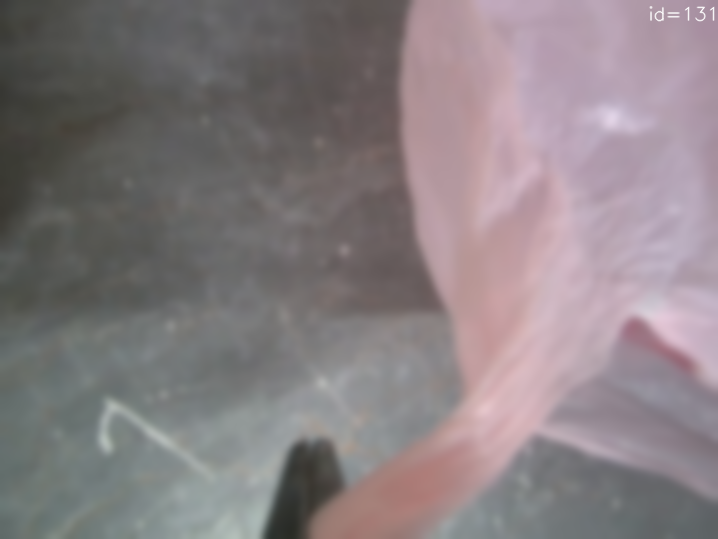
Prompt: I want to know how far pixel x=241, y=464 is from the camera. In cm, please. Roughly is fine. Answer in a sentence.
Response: The picture puts pixel x=241, y=464 at a depth of 19 centimeters.

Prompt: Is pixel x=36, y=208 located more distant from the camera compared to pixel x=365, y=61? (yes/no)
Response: no

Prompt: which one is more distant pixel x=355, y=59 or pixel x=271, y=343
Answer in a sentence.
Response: Of pixel x=355, y=59 and pixel x=271, y=343, the one sitting further away is pixel x=355, y=59.

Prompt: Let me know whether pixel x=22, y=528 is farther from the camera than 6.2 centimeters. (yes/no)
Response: yes

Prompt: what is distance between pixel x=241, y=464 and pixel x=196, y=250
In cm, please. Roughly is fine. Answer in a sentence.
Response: Between pixel x=241, y=464 and pixel x=196, y=250, the distance is 12 centimeters.

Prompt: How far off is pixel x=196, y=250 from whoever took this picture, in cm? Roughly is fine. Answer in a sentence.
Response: The camera's distance to pixel x=196, y=250 comes out to 19 centimeters.

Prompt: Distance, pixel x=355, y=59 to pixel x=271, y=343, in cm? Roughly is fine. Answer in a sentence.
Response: The Euclidean distance from pixel x=355, y=59 to pixel x=271, y=343 measures 19 centimeters.

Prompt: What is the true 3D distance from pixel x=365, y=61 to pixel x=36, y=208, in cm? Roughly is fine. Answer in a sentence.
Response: The distance of pixel x=365, y=61 from pixel x=36, y=208 is about 22 centimeters.

